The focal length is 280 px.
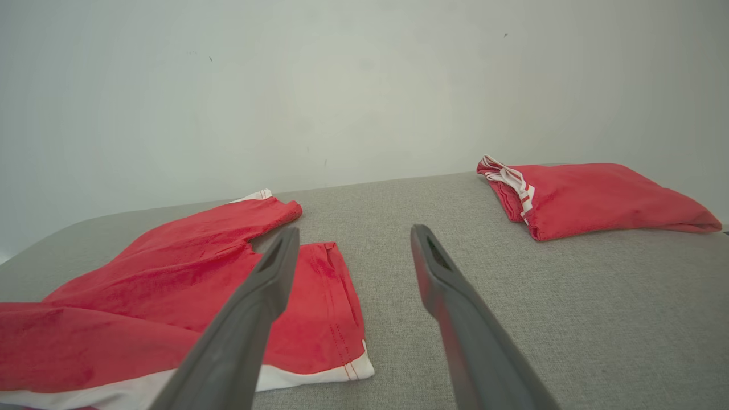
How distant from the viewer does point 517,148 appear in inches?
23.78

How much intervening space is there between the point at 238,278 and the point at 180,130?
0.533m

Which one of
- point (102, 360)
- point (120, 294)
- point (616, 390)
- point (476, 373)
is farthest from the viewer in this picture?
point (120, 294)

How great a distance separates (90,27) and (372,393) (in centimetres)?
85.4

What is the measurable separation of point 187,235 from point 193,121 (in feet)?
1.371

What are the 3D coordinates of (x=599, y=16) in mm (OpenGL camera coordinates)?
(433, 388, -483)

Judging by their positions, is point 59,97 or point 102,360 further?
point 59,97

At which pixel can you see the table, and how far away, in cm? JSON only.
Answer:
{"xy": [569, 319], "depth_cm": 20.5}

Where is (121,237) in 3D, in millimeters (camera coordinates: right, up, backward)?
(-371, -16, -415)

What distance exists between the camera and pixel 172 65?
56.6 centimetres

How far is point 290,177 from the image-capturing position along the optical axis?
0.668 m

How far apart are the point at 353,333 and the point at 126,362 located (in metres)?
0.174

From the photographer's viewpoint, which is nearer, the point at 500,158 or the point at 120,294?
the point at 120,294

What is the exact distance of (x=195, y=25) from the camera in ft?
1.738

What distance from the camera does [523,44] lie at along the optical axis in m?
0.514

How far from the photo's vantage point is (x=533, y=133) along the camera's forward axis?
58.8 centimetres

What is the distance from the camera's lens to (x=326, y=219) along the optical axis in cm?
37.4

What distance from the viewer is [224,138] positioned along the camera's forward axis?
2.075ft
